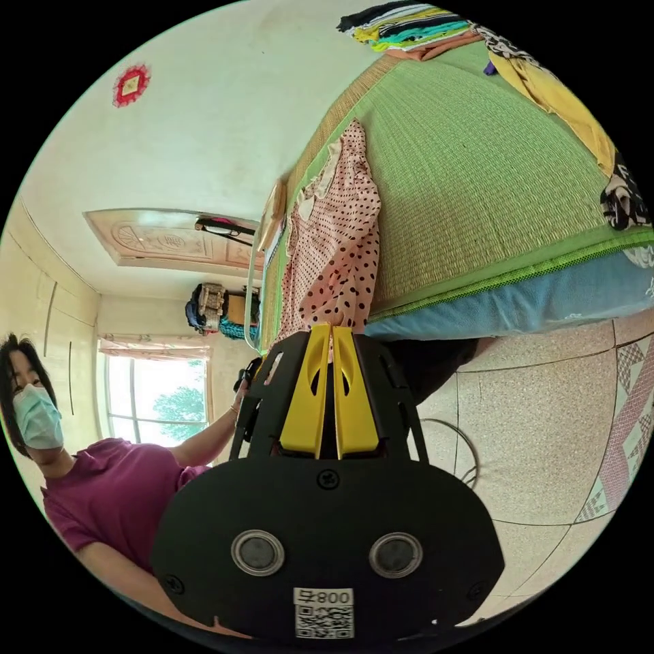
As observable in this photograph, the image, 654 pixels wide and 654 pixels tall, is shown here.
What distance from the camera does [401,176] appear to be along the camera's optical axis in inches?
10.13

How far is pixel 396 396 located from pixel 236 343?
3.522 m

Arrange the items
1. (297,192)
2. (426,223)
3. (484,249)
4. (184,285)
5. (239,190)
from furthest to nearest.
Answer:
(184,285) > (239,190) > (297,192) > (426,223) > (484,249)

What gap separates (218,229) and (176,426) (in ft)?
11.712

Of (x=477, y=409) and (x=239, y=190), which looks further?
(x=239, y=190)

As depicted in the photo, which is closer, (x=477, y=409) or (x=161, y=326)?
(x=477, y=409)

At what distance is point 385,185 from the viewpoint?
29.3cm

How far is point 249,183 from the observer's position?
968 mm

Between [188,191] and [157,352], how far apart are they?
2871mm

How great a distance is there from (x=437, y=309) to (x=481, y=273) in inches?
2.75

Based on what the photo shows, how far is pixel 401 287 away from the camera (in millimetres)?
254

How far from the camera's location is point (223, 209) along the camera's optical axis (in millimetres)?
1166

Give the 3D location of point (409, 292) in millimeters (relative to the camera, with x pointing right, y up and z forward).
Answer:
(113, 55, 243)

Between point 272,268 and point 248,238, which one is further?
point 248,238

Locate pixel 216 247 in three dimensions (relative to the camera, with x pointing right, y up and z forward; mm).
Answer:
(-1186, 916, 1739)

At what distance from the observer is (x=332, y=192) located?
48.1 cm

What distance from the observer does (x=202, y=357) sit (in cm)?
286.5

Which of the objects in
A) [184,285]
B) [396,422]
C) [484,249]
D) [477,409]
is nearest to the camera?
[396,422]

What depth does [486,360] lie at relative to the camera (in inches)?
21.48

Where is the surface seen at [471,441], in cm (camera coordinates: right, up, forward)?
(57.3, -42.8, 54.3)

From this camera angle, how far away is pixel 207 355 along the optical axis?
2.915m

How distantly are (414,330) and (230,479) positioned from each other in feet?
0.895

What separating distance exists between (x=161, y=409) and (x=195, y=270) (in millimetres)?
2718
